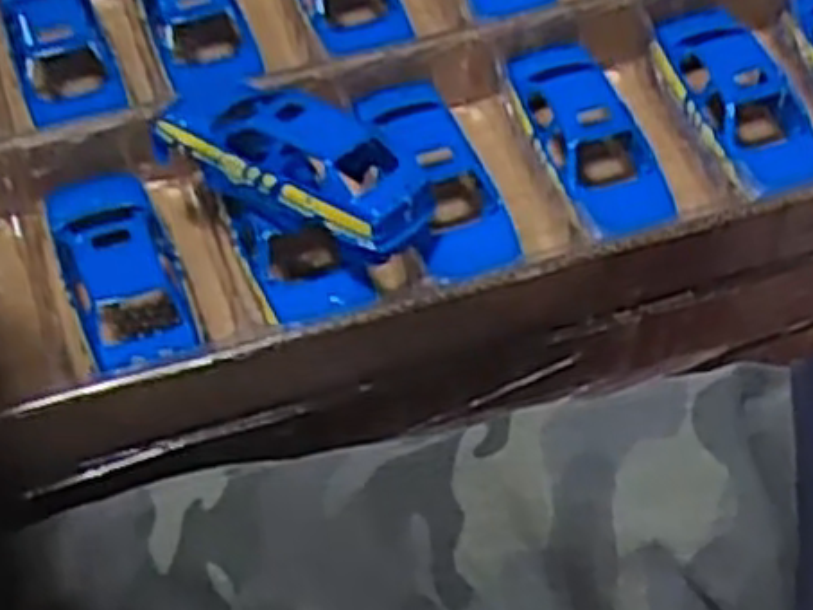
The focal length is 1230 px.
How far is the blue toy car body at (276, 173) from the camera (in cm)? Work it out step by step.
Opposite edges: (172, 102), (431, 220)
Real size ≈ 12.9 cm
Size in the image = sqrt((431 - 172)^2 + (220 - 102)^2) = 285 px
Distance from the camera = focal length * real size / size in the image = 1230 * 12.9 / 285 = 55.7 cm
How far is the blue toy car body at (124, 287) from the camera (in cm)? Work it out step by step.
Opposite edges: (92, 179), (150, 366)
Real size ≈ 8.8 cm
Size in the image = sqrt((150 - 92)^2 + (366 - 179)^2) = 196 px
Distance from the camera = focal length * real size / size in the image = 1230 * 8.8 / 196 = 55.2 cm
